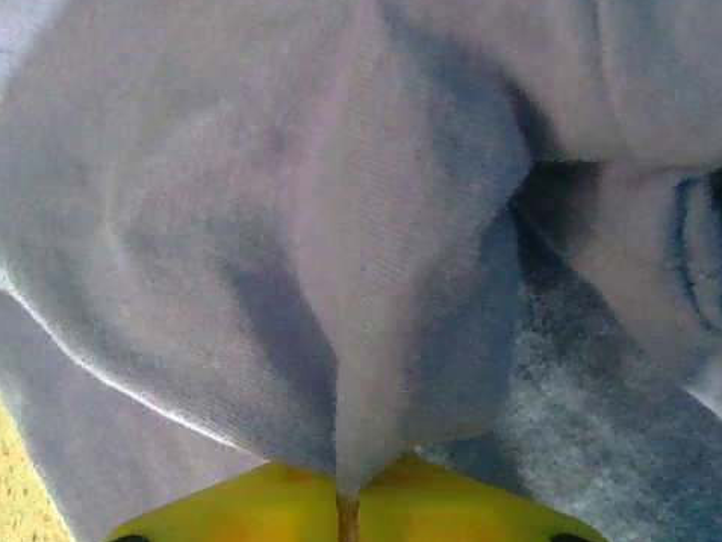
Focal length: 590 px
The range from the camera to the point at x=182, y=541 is 6 cm.
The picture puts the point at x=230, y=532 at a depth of 7 cm.
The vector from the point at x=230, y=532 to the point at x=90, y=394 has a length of 8 cm.
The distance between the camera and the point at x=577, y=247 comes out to 8 cm.
